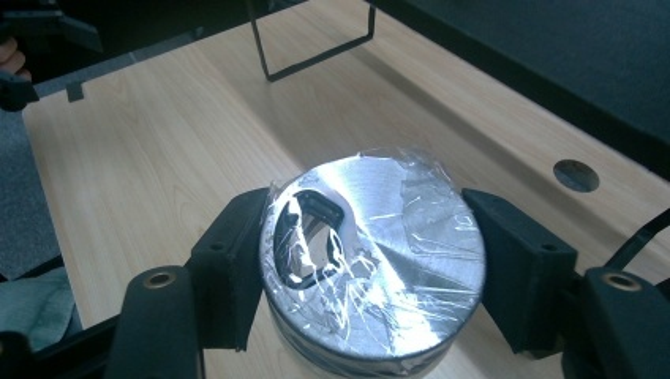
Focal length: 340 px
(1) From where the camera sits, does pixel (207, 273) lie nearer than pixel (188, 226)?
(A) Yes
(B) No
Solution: (A) Yes
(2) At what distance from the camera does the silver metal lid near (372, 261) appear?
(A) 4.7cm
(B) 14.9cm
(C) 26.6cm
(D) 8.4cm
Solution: (D) 8.4cm
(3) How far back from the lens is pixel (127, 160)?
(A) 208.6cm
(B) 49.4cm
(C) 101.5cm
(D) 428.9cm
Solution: (B) 49.4cm
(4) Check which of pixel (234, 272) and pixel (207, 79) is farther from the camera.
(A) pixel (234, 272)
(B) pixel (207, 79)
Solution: (B) pixel (207, 79)
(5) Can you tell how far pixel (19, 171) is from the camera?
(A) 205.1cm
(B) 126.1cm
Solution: (B) 126.1cm
